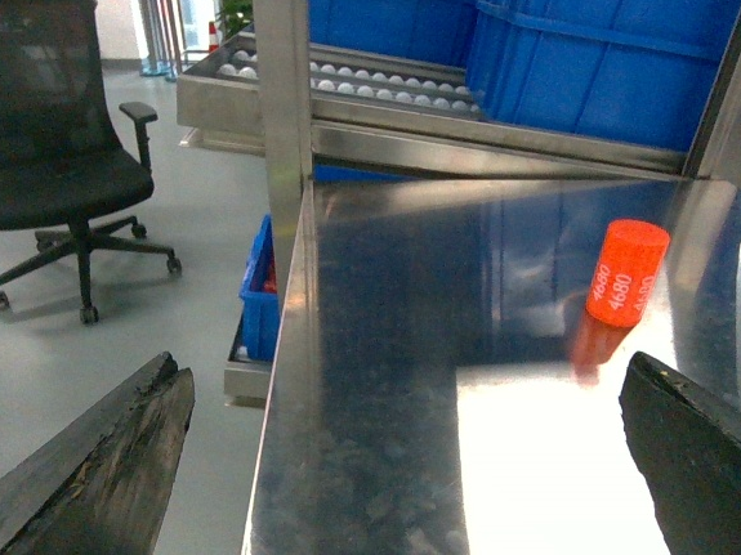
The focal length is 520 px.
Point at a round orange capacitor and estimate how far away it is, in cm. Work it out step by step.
Pixel: (635, 245)
Edge pixels: (609, 324), (643, 221)
Size in the image = sqrt((643 - 609)**2 + (324 - 221)**2) = 108 px
Actual size ~ 9.3 cm
Depth = focal length * actual size / size in the image = 520 * 9.3 / 108 = 44.8 cm
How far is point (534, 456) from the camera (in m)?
0.335
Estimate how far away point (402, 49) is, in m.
1.203
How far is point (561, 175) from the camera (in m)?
0.765
